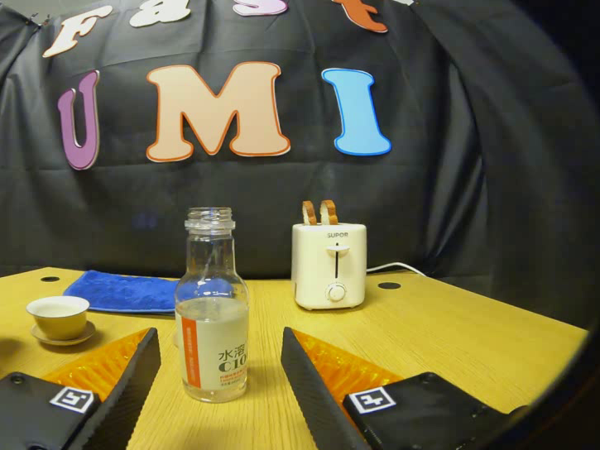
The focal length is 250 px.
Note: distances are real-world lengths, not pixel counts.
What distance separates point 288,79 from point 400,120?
1.155 feet

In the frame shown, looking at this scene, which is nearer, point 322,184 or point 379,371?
point 379,371

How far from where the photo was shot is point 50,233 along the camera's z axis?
45.3 centimetres

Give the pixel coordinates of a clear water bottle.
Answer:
(212, 311)

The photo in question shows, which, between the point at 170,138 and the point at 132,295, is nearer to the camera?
the point at 132,295

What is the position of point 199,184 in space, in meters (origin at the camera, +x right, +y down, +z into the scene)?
(-0.233, -0.112, 0.551)

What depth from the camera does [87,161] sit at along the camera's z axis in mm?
462

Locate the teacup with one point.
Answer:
[59, 316]

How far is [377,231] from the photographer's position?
2.188 feet

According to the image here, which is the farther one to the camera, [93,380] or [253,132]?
[253,132]

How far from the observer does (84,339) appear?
19.2cm

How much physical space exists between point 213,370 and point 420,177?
74.1cm

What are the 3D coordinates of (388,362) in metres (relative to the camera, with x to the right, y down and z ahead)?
(0.133, 0.191, 0.253)

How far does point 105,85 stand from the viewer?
427 mm

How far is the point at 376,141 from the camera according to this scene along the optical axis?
62.7 cm

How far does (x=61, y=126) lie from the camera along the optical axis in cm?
41.1

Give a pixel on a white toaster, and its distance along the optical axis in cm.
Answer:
[330,265], 41.8 cm

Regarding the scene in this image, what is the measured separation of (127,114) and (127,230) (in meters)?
0.36

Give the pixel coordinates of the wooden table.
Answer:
[439,344]

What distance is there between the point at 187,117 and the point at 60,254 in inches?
23.44

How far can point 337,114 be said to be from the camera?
1.955ft
